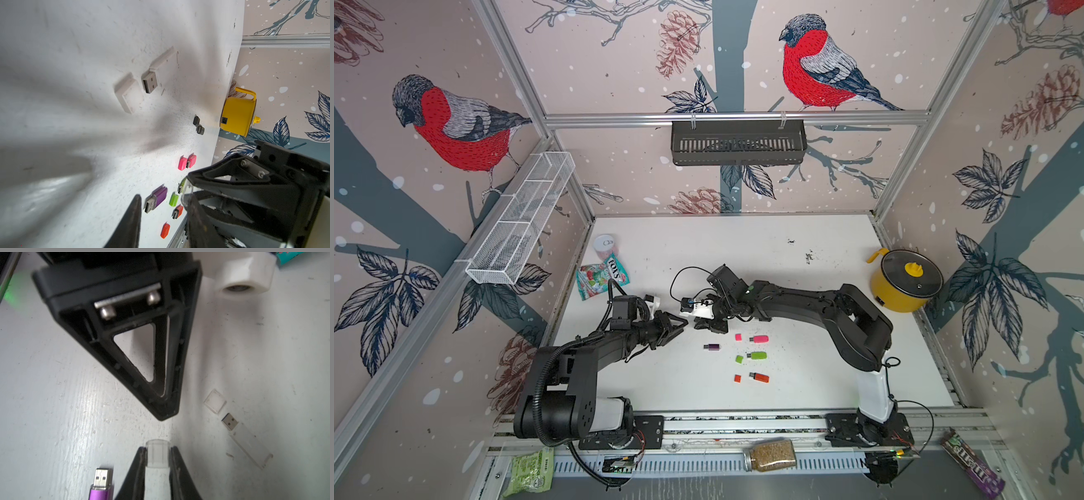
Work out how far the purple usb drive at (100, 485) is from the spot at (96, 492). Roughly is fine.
5 millimeters.
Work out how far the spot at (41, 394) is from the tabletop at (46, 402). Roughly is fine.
10 millimeters.
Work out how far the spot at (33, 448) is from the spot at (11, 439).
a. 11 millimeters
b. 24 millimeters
b
